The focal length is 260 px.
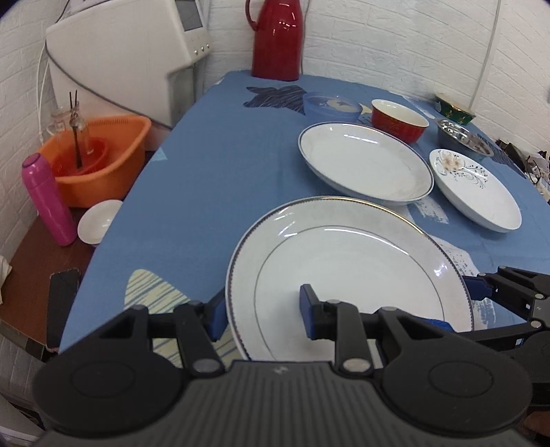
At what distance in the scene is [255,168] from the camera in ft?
0.988

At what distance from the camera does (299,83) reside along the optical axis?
613 mm

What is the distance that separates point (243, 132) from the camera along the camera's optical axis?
36.7cm

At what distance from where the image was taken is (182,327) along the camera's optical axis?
0.080m

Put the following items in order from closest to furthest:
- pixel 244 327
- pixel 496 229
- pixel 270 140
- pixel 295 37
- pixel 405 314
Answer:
pixel 405 314 < pixel 244 327 < pixel 496 229 < pixel 270 140 < pixel 295 37

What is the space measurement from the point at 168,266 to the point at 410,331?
0.183 meters

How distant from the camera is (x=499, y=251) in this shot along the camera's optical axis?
253 mm

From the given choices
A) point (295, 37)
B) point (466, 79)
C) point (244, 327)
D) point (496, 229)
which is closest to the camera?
point (244, 327)

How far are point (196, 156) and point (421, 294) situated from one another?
11.71 inches

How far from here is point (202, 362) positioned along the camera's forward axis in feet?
0.198

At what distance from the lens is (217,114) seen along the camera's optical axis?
40.9 centimetres

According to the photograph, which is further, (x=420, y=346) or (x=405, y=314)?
(x=405, y=314)

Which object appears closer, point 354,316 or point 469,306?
point 354,316

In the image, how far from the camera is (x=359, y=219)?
0.212 metres

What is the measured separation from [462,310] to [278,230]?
0.515 ft

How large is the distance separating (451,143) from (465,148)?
0.104 ft

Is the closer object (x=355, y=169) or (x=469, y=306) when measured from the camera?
(x=469, y=306)

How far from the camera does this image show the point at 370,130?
35.2cm

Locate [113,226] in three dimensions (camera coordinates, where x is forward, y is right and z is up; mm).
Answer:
(217, -170, 2)

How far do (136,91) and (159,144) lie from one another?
0.553 feet

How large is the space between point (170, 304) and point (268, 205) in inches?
5.34

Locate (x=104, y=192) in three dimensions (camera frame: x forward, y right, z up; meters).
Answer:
(0.423, -0.361, 0.073)

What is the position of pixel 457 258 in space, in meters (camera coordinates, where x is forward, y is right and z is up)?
(0.237, 0.192, -0.033)
